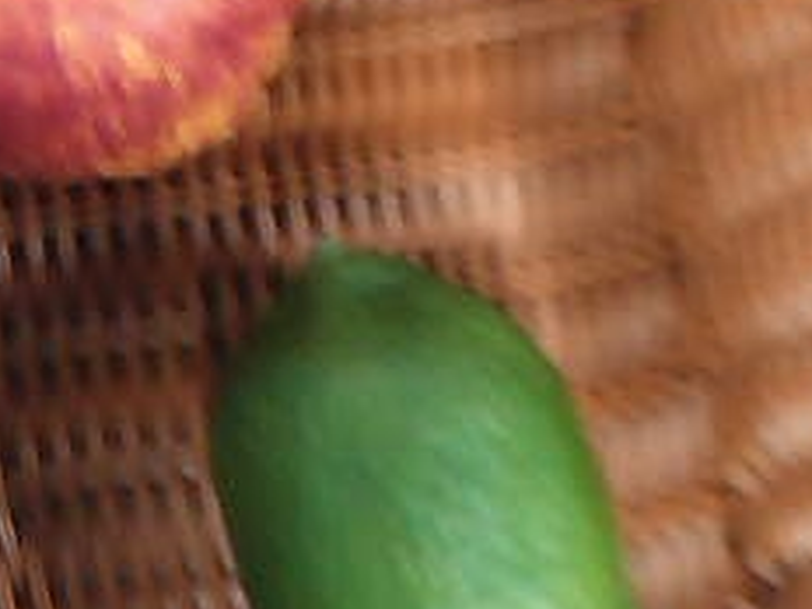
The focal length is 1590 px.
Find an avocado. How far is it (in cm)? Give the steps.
Pixel: (414, 491)
Endpoints: (249, 596), (604, 478)
Apparent size = √((604 - 249)² + (596 - 478)²) = 374 px
Actual size ≈ 5.3 cm
Depth = focal length × actual size / apparent size = 1590 × 5.3 / 374 = 22.5 cm
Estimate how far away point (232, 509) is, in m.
0.227
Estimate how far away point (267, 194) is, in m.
0.269
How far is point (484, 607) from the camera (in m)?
0.209
